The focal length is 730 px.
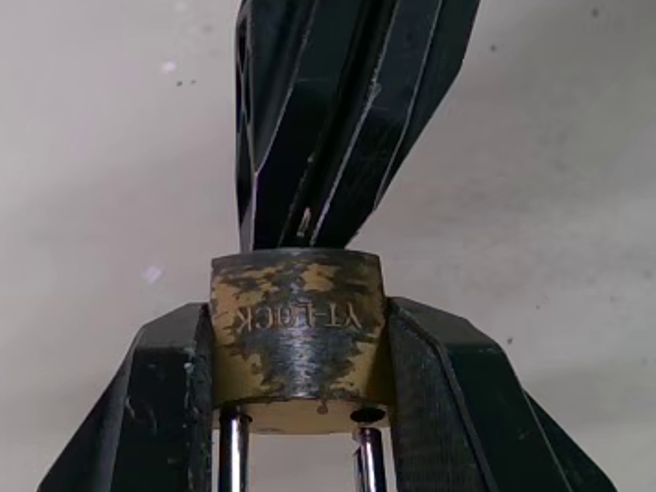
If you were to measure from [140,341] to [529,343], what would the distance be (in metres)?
0.111

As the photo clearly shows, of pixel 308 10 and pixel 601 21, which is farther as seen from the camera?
pixel 601 21

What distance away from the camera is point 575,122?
0.203 meters

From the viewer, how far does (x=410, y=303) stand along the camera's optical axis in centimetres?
9.6

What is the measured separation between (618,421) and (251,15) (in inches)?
4.38

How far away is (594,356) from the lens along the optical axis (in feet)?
0.540

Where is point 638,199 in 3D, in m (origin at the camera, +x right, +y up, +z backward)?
(0.074, 0.011, -0.186)

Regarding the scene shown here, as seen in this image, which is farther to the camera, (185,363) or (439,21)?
(439,21)

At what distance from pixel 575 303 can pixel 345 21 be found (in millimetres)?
102

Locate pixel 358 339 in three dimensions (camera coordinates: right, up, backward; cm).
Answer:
(0.4, -1.2, -9.3)

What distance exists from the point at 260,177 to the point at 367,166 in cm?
1.5

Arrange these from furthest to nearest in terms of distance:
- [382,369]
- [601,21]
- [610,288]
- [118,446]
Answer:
[601,21], [610,288], [382,369], [118,446]

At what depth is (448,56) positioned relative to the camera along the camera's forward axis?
99 millimetres

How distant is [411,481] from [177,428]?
1.20 inches

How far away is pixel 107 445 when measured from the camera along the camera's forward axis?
0.066 m

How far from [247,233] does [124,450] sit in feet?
0.154

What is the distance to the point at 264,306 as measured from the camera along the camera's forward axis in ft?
0.304

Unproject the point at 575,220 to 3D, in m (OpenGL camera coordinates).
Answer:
(0.059, 0.006, -0.186)

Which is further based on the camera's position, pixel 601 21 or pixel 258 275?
pixel 601 21

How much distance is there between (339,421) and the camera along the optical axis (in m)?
0.096

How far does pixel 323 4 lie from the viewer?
9.7 centimetres

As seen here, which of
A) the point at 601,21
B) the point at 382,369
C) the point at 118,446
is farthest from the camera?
the point at 601,21

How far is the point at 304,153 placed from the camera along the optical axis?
101mm
